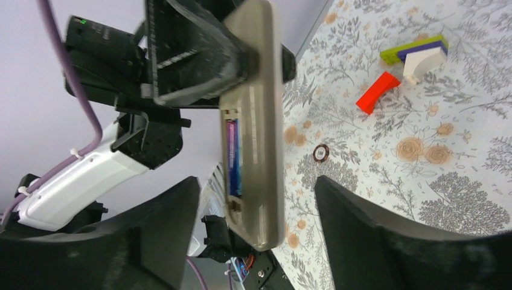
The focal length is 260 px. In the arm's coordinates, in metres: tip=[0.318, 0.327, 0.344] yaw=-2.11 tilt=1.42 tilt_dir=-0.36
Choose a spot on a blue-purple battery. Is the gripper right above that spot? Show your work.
Blue-purple battery: pixel (233, 182)
Going straight down, the gripper lands at: (257, 180)
Offset right in the picture ≈ -0.008 m
Offset up in the picture ≈ -0.002 m
Picture right, in the arm's axes = (cos(yaw), sin(yaw)) = (cos(-2.11), sin(-2.11)) = (-0.513, -0.858)
Picture up, in the arm's axes = (-sin(yaw), cos(yaw)) = (0.858, -0.513)
Move = offset right × picture right + offset up × picture up = -0.008 × (-0.513, -0.858) + (-0.002) × (0.858, -0.513) = (0.002, 0.008) m
Goal = tip + move = (0.318, 0.327) + (0.002, 0.008) = (0.320, 0.335) m
Length of the move = √(0.002² + 0.008²) = 0.008 m
Lined up (within 0.02 m)? 0.008 < 0.02, so yes
